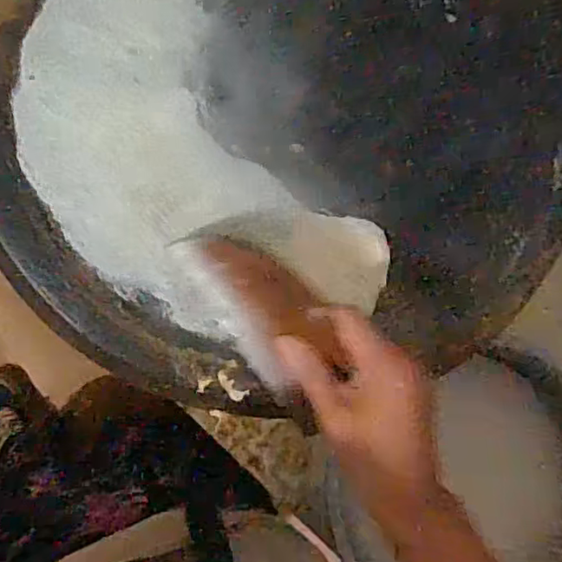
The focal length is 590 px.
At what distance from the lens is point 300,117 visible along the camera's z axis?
19.47 inches

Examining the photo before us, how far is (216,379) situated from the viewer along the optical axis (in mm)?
469

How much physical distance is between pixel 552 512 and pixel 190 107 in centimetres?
63.8

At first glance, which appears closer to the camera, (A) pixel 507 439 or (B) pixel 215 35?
(B) pixel 215 35

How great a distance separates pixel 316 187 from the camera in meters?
0.493

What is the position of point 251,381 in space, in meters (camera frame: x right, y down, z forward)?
(-0.026, 0.077, 0.472)

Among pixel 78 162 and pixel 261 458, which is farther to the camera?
pixel 261 458

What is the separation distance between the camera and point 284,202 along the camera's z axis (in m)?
0.475

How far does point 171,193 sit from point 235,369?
5.84 inches

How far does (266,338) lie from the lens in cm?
42.2

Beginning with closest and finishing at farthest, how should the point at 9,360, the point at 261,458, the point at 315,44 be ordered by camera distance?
the point at 315,44 < the point at 261,458 < the point at 9,360

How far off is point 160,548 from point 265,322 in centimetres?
22.9

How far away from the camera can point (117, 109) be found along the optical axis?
1.497ft

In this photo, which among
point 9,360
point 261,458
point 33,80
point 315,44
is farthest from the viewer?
point 9,360

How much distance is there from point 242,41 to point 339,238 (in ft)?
0.598

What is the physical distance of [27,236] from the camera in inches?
17.21

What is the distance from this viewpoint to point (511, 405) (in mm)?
786

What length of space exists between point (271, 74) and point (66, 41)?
174 mm

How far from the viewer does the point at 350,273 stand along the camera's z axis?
479 millimetres

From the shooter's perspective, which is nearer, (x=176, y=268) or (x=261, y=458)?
(x=176, y=268)

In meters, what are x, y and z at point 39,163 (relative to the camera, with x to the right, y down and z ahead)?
(-0.194, -0.094, 0.438)

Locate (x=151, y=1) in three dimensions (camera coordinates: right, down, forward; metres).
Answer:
(-0.108, -0.233, 0.459)

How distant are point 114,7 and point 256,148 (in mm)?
167
